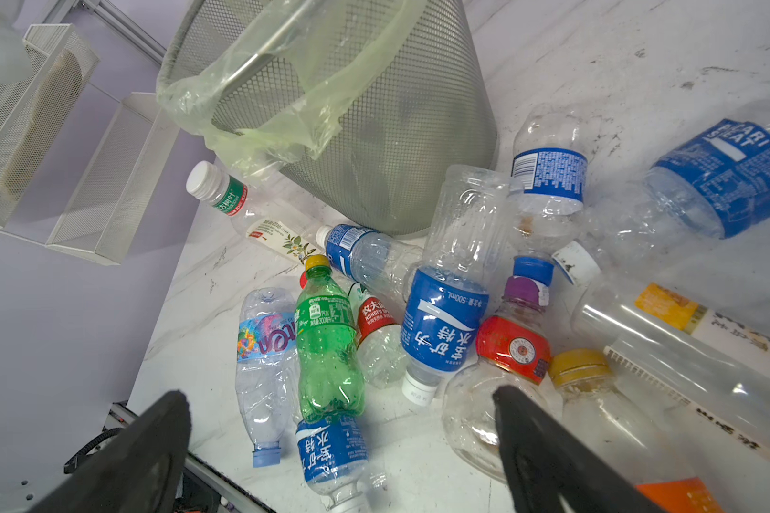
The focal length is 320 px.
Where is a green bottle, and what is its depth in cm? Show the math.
Position in the image: (331, 385)
Opposite edges: (324, 256), (333, 413)
Size in the image = √((333 - 324)² + (413 - 256)²) = 157 px
Physical size ≈ 15.4 cm
Depth = focal length × physical size / size in the image = 320 × 15.4 / 157 = 31.4 cm
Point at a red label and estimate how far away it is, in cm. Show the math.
Position in the image: (510, 343)
Opposite edges: (504, 367), (524, 328)
Size in the image = √((524 - 504)² + (367 - 328)²) = 44 px
Physical size ≈ 3.3 cm
Depth = focal length × physical size / size in the image = 320 × 3.3 / 44 = 24.0 cm
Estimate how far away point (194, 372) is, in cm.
56.1
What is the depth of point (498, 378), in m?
0.255
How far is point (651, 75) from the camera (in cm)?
31.2
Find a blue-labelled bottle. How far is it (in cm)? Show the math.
Position in the image: (471, 222)
Opposite edges: (418, 404), (485, 169)
Size in the image = √((485 - 418)² + (404 - 169)²) = 244 px
Physical size ≈ 20.8 cm
Depth = focal length × physical size / size in the image = 320 × 20.8 / 244 = 27.3 cm
